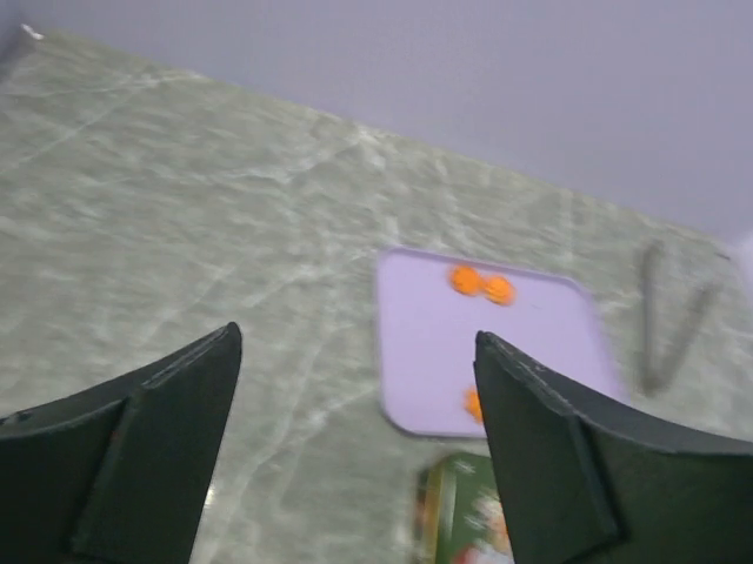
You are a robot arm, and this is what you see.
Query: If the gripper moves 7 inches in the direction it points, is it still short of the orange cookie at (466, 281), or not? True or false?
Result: True.
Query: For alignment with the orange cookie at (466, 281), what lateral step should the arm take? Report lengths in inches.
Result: Right by 4.5 inches.
